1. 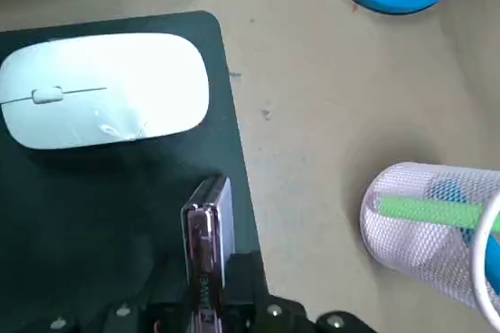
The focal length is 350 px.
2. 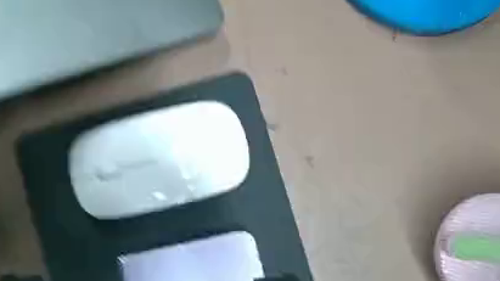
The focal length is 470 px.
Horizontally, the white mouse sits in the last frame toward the left.
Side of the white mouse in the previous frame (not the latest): left.
